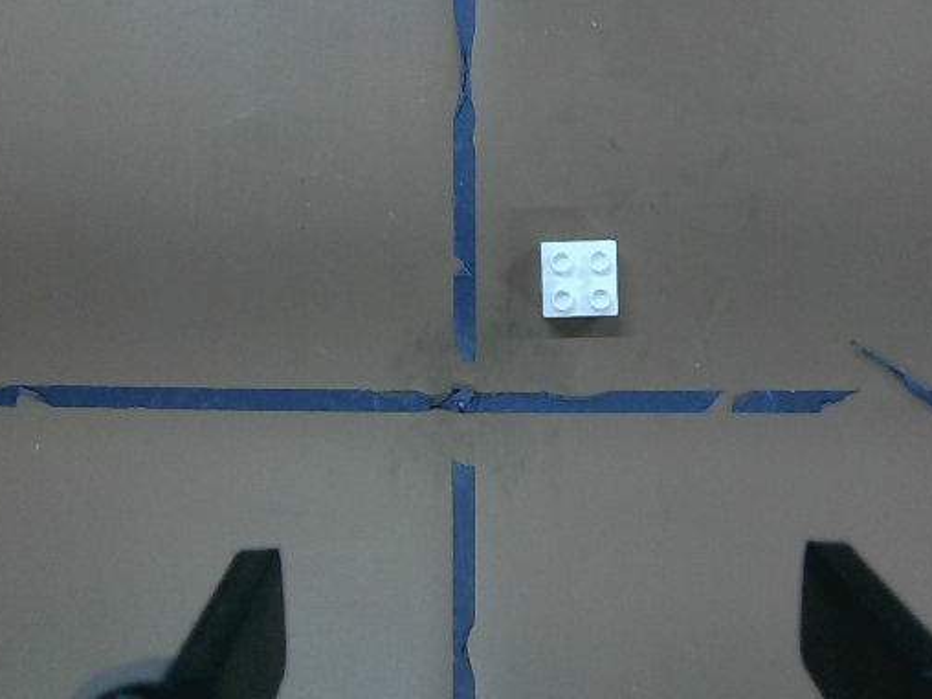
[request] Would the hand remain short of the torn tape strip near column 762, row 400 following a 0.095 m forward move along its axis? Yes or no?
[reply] yes
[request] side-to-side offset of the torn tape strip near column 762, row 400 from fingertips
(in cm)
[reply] right 11.4 cm
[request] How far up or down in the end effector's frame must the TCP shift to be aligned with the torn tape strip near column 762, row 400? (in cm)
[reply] down 2.9 cm
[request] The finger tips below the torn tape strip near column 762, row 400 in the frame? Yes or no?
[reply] yes
